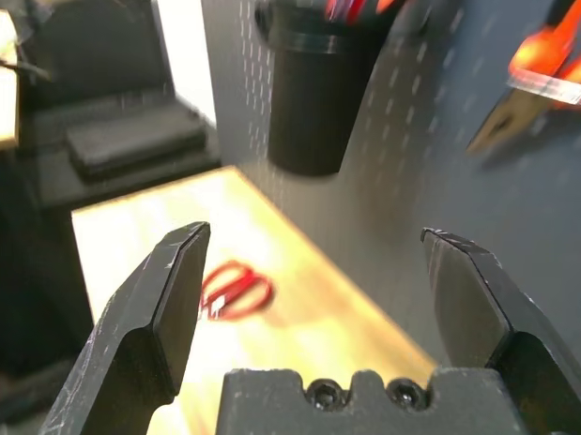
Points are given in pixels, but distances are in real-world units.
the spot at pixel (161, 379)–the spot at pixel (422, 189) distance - 286mm
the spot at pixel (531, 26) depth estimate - 214mm
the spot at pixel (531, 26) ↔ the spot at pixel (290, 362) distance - 341mm
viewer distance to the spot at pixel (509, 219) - 263mm
